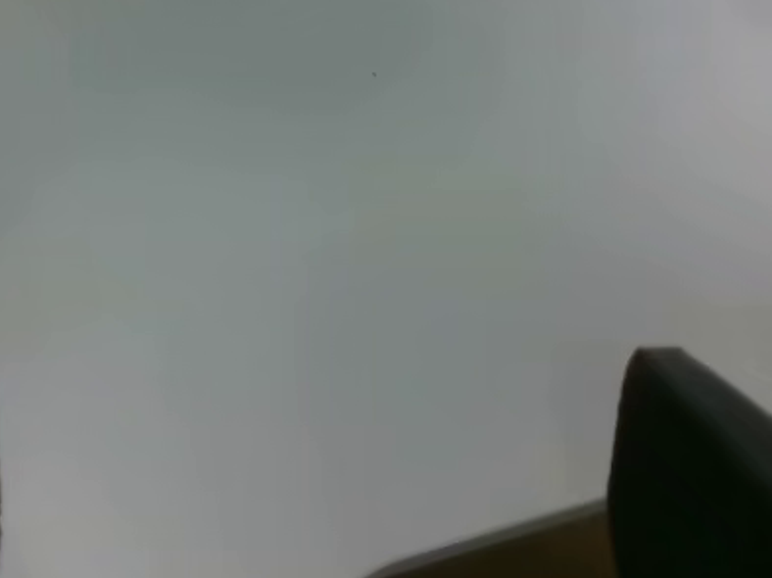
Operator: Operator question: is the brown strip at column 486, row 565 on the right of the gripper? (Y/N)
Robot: Y
